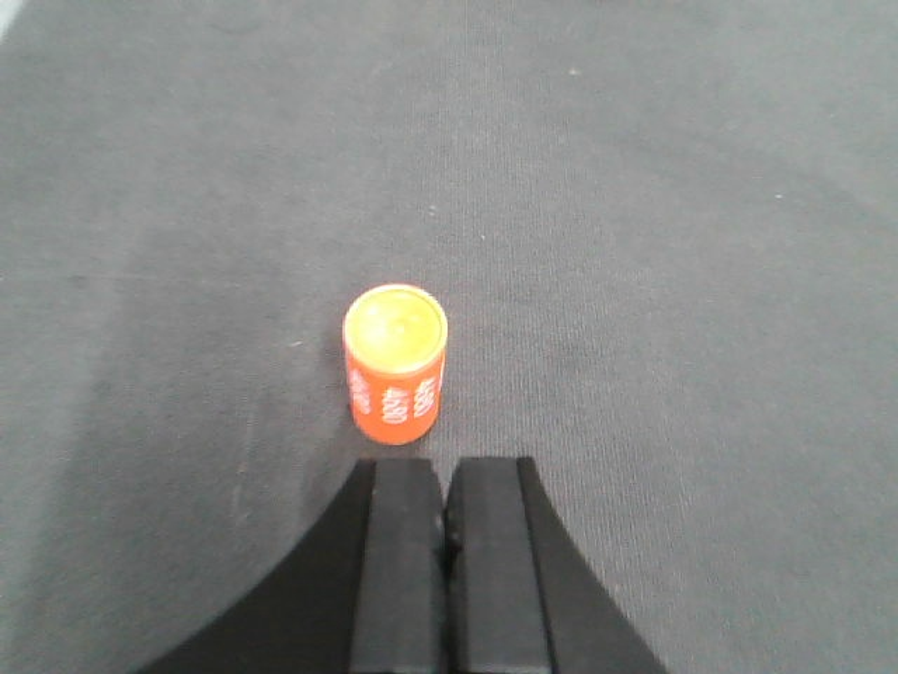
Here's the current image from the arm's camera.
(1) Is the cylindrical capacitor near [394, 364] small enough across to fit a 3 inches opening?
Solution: yes
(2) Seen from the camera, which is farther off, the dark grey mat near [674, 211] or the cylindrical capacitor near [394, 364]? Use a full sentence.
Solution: Between the dark grey mat near [674, 211] and the cylindrical capacitor near [394, 364], the one lying at greater depth is the dark grey mat.
